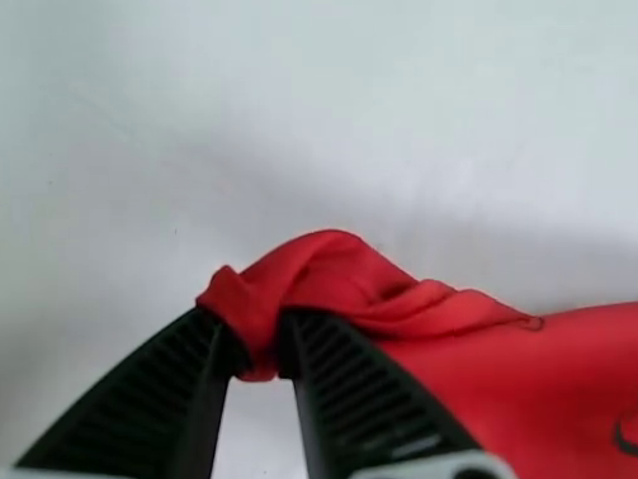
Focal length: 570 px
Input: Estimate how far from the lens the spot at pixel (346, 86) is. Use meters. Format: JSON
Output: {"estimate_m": 0.235}
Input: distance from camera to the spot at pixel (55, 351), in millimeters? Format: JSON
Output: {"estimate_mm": 201}
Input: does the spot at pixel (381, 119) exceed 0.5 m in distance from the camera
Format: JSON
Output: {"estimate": false}
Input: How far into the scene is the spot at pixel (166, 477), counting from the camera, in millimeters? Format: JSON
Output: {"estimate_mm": 81}
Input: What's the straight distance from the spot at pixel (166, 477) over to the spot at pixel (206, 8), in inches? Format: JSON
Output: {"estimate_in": 8.2}
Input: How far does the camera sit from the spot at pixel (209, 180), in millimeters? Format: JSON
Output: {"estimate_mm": 221}
